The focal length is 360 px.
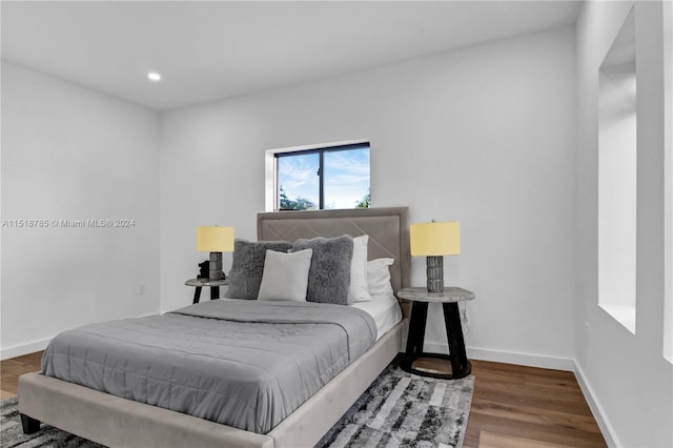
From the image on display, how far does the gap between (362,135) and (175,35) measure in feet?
6.06

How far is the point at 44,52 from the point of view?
10.6 ft

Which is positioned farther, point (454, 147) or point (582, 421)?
point (454, 147)

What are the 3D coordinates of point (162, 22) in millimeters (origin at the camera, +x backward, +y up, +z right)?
(-2812, 1554, -1343)

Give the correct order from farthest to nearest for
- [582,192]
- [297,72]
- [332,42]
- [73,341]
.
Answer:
[297,72]
[332,42]
[582,192]
[73,341]

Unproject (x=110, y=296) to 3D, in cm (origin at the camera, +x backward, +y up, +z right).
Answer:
(-425, -84, -263)

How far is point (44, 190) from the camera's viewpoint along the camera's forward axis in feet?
12.0

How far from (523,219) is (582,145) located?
2.31ft

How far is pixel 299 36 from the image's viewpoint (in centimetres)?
303

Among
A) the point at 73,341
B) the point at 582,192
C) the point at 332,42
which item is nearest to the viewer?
the point at 73,341

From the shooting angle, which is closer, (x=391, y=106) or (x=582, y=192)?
(x=582, y=192)

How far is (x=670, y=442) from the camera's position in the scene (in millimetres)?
1201

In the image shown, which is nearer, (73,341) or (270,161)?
(73,341)

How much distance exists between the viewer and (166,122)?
4.83 m

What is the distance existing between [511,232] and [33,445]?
3.50 metres

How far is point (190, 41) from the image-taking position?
3096 millimetres

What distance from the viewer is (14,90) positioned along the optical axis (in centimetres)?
344

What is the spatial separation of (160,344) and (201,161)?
3183mm

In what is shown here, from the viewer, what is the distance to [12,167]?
11.2 ft

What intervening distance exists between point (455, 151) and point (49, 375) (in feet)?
10.9

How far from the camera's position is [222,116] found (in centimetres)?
446

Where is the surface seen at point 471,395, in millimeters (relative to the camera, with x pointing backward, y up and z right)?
(-2488, -1174, 923)

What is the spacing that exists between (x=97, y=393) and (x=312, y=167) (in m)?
2.95
